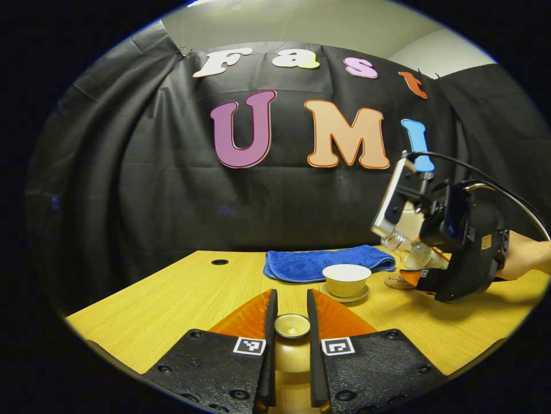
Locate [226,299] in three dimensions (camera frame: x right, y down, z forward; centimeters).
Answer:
(-9.0, 18.2, 27.6)

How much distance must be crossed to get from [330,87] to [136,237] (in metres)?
1.052

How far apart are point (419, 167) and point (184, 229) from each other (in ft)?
3.296

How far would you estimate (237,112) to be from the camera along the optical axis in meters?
0.608

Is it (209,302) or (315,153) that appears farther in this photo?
(315,153)

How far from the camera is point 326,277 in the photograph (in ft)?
0.874

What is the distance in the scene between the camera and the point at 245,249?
0.649 m

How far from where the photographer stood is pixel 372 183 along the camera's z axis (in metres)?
0.611

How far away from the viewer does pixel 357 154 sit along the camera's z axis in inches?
23.94

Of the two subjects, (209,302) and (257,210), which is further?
(257,210)

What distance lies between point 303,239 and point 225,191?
0.335m

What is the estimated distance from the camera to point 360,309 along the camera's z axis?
0.729 feet

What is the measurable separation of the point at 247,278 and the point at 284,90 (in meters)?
0.767

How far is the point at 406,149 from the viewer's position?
1.986 feet

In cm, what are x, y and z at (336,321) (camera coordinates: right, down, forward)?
(3.5, 7.7, 8.5)

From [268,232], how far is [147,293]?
1.498 feet

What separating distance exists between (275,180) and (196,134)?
38.0 centimetres

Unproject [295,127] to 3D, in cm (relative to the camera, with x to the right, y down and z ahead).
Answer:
(6.6, -33.0, 61.0)

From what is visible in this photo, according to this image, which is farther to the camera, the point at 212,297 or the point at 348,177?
the point at 348,177

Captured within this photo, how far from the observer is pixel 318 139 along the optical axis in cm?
60.4

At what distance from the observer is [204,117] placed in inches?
24.45
